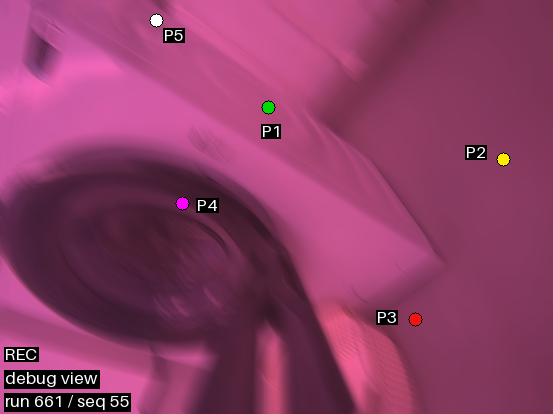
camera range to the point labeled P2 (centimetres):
49
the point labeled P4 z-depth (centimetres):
36
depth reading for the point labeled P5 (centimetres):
46
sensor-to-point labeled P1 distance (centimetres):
49
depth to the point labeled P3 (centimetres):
50
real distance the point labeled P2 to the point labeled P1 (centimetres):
41
